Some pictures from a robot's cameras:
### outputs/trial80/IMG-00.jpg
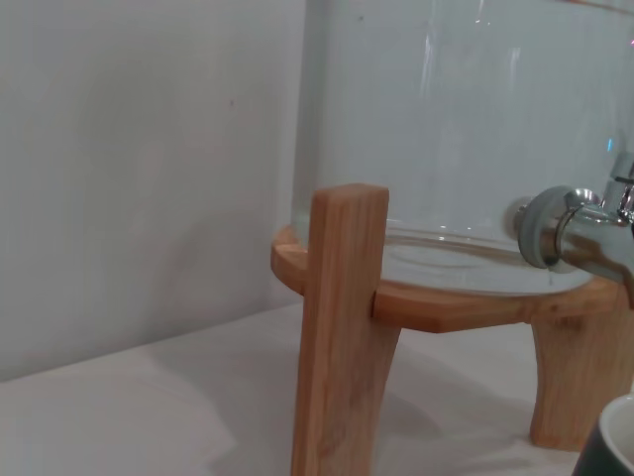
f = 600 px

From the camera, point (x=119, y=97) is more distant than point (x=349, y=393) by 13.4 centimetres.
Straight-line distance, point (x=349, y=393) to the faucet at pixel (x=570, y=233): 10.1 centimetres.
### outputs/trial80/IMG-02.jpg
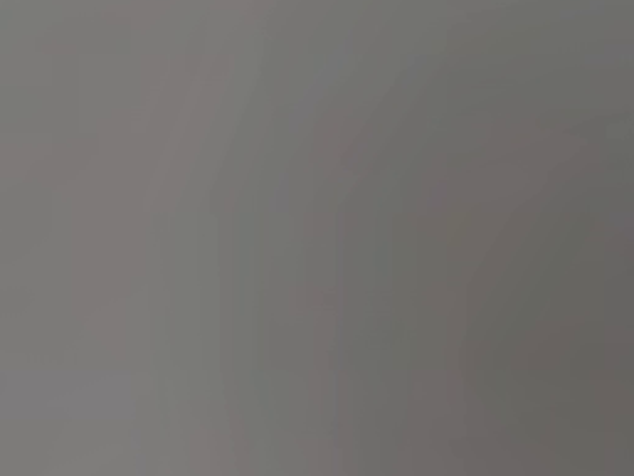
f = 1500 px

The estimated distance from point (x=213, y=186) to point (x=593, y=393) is 13.6 centimetres.
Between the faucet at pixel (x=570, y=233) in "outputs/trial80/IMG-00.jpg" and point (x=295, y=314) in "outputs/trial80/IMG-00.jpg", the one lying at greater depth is point (x=295, y=314) in "outputs/trial80/IMG-00.jpg".
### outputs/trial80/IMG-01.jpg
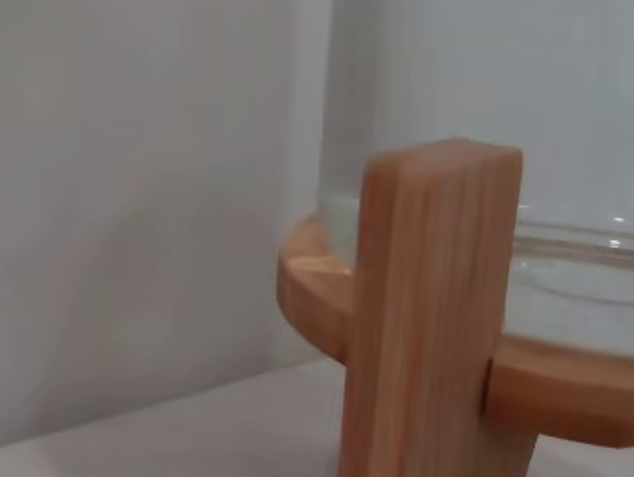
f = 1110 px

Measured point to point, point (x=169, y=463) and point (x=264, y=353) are 10.4 centimetres apart.
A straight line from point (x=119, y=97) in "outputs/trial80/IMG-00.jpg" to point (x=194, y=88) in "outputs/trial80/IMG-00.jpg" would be 5.2 centimetres long.
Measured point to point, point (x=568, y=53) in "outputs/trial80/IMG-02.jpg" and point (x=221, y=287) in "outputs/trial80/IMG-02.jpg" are 12.3 centimetres apart.
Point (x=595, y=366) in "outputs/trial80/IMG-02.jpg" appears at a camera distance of 46.2 centimetres.
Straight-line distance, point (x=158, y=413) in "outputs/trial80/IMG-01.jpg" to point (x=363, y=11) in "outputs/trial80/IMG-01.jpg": 22.0 centimetres.
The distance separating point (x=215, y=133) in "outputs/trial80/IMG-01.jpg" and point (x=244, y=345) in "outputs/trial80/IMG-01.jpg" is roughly 9.4 centimetres.
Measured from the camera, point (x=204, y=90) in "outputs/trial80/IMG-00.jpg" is 40.4 centimetres away.
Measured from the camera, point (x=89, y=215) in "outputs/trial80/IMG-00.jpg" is 37.1 centimetres away.
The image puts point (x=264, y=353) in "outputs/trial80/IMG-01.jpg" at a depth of 47.5 centimetres.
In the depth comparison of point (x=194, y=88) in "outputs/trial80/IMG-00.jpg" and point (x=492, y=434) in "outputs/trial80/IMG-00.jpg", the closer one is point (x=492, y=434) in "outputs/trial80/IMG-00.jpg".
